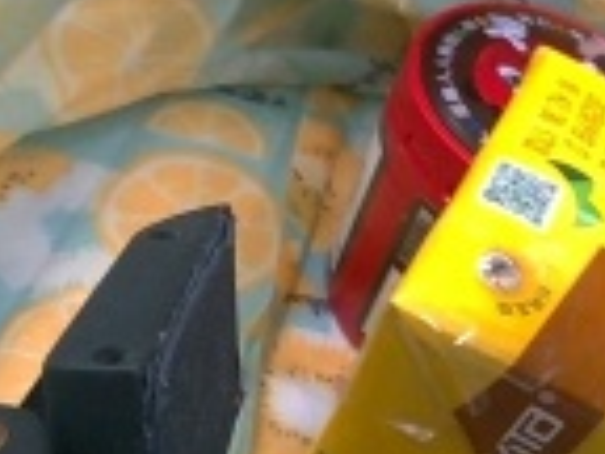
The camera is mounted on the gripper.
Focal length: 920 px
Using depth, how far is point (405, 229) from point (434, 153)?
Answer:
2.2 cm.
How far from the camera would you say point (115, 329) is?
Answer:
7.8 cm.
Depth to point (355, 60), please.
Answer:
27.8 cm.
